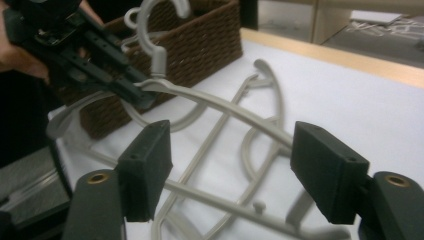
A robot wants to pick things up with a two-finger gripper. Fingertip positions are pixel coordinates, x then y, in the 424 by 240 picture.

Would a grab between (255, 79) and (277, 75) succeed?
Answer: Yes

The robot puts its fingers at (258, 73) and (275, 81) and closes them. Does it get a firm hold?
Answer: No

